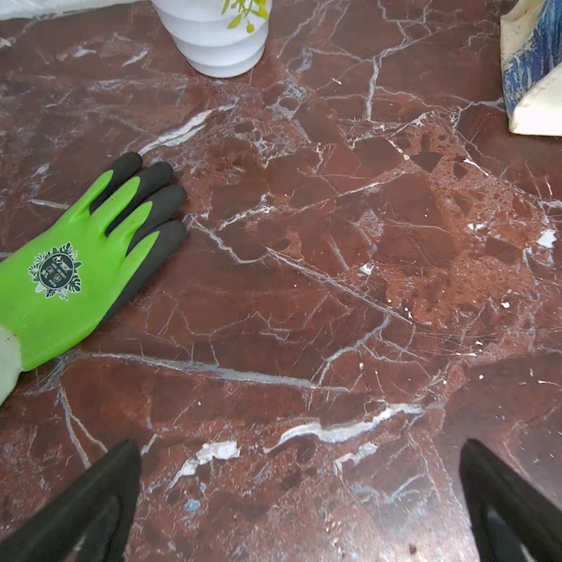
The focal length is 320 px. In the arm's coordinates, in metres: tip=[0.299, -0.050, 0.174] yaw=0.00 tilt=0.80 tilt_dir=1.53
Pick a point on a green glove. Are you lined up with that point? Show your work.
Green glove: at (48, 286)
Going straight down, the gripper lands at: (294, 419)
Error right in the picture ≈ -0.199 m
Error up in the picture ≈ 0.096 m
Picture right, in the arm's axes = (cos(yaw), sin(yaw)) = (cos(0.00), sin(0.00)) = (1.000, 0.000)
Picture up, in the arm's axes = (-sin(yaw), cos(yaw)) = (0.000, 1.000)
Move = error right × picture right + error up × picture up = -0.199 × (1.000, 0.000) + 0.096 × (0.000, 1.000) = (-0.199, 0.096) m
Goal = tip + move = (0.299, -0.050) + (-0.199, 0.096) = (0.100, 0.046) m
Length of the move = √((-0.199)² + 0.096²) = 0.221 m
Lined up (within 0.02 m)? 0.221 ≥ 0.02, so no
